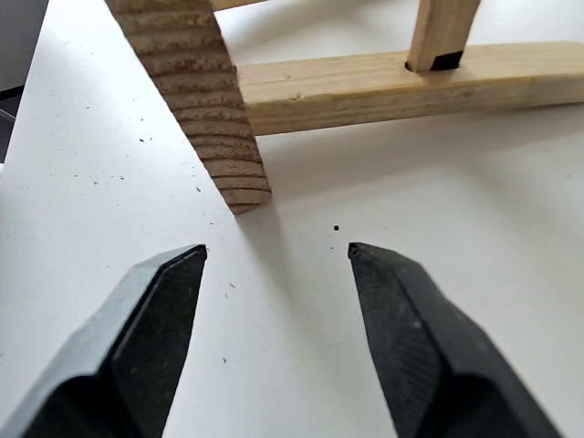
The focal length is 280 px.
### Compute the depth difference, the spot at pixel 32,130 minus the spot at pixel 474,204. In cm, please.
Around 5.5cm, I think.

### How far away from the viewer does the spot at pixel 147,35 sit? In cm, please.
Depth: 7.7cm.

### In this image, which is closer: the spot at pixel 366,29 or the spot at pixel 324,420?
The spot at pixel 324,420.

### Please estimate how far the spot at pixel 366,29 lies from the spot at pixel 96,286. In cm, please.
Close to 24.8cm.

### Camera-to-spot at pixel 234,420 range? In cm, please.
9.9cm, roughly.

### For the log: distance between the spot at pixel 324,420 and the spot at pixel 234,420? In cm, please.
About 3.2cm, straight-line.

### Tell me the distance from the viewpoint to the spot at pixel 96,286. In cm, please.
About 13.1cm.

